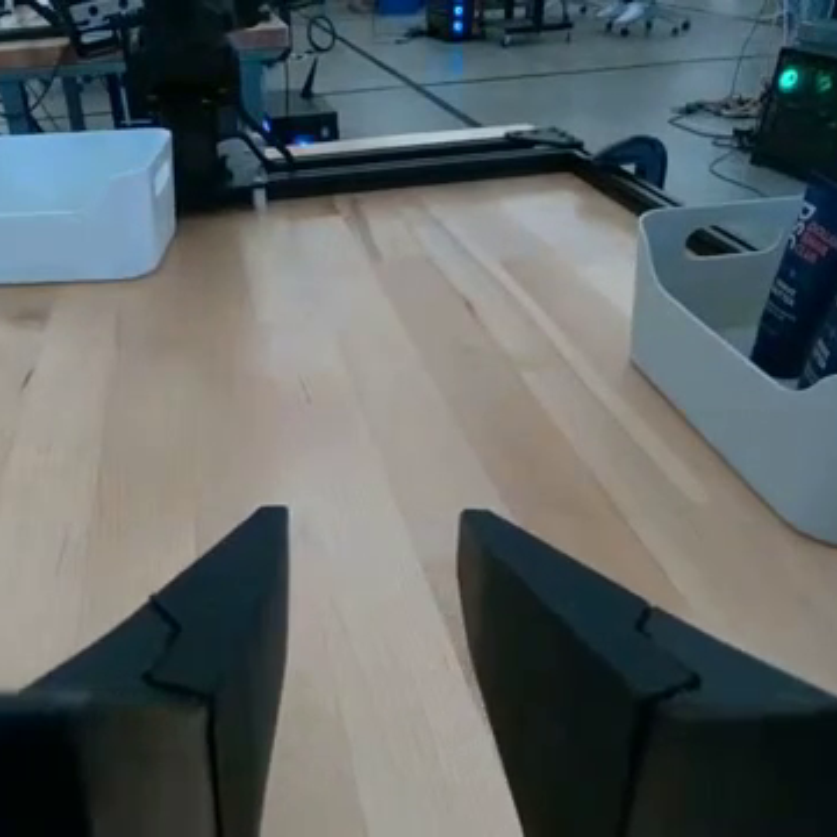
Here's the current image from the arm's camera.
The gripper must shift which way to line up with the packet at pixel (x=833, y=210), left or right?

right

How far ahead, along the approach direction, is the packet at pixel (x=833, y=210) from the gripper fingers? In inches, please.

11.1 in

I'd like to know the vertical offset, gripper frame, from my fingers' line to the packet at pixel (x=833, y=210). In inches, please.

up 0.8 in

